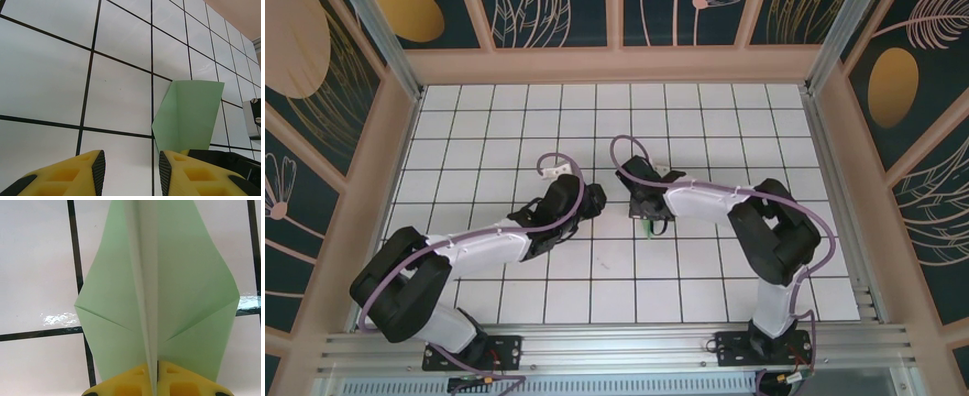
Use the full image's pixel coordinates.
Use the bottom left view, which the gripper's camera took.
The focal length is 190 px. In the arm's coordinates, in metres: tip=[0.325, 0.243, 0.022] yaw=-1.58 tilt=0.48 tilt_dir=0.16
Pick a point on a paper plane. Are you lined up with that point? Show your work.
Paper plane: at (189, 282)
Spot straight below the gripper: (157, 364)
Error right in the image ≈ 0.019 m
Error up in the image ≈ 0.045 m
Image right, in the arm's axes = (cos(yaw), sin(yaw)) = (cos(-1.58), sin(-1.58)) = (-0.009, -1.000)
Image up, in the arm's axes = (-sin(yaw), cos(yaw)) = (1.000, -0.009)
Move = error right × image right + error up × image up = 0.019 × (-0.009, -1.000) + 0.045 × (1.000, -0.009) = (0.045, -0.019) m
Goal = tip + move = (0.325, 0.243) + (0.045, -0.019) = (0.370, 0.224) m
Distance to move = √(0.045² + (-0.019)²) = 0.049 m
Lined up (within 0.02 m)? 0.049 ≥ 0.02, so no
